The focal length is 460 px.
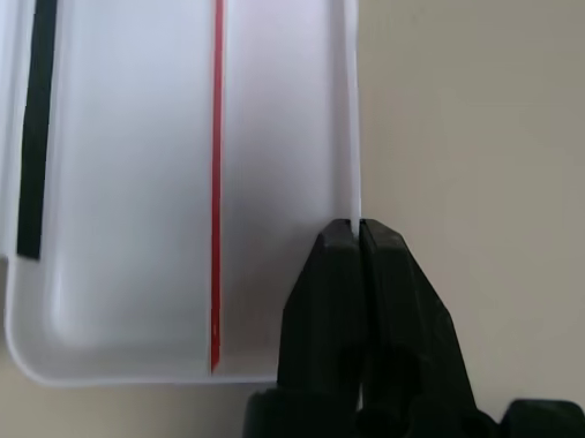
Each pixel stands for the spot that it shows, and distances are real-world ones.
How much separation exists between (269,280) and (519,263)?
0.068m

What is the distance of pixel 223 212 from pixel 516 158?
8.3cm

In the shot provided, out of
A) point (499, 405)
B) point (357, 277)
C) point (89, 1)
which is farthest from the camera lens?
point (89, 1)

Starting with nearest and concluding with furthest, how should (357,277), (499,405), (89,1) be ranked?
(357,277) → (499,405) → (89,1)

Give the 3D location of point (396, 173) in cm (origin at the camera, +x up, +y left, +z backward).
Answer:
(1.3, -2.9, -12.5)

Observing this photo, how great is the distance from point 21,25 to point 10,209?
5.2 cm

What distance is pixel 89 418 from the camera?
12.0cm

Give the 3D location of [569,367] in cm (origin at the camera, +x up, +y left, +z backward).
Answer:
(-3.9, -7.3, -11.5)

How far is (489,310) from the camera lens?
118 millimetres

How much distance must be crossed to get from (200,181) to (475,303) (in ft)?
0.268

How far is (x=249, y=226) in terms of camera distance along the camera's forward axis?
0.126 m

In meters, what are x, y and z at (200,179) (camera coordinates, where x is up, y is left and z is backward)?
(0.011, 0.026, -0.129)

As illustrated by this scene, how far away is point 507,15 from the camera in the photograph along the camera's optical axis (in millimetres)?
129

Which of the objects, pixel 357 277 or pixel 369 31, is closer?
pixel 357 277

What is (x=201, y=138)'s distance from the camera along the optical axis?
0.130 meters

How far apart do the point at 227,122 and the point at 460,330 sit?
8.6 centimetres

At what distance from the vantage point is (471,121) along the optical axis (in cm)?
12.6

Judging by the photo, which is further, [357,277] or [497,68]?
[497,68]

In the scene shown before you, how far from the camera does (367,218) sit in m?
0.122

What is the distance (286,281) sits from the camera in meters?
0.122

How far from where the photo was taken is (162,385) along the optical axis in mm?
119

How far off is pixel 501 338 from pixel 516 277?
0.017 meters

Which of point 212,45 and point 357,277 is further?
point 212,45
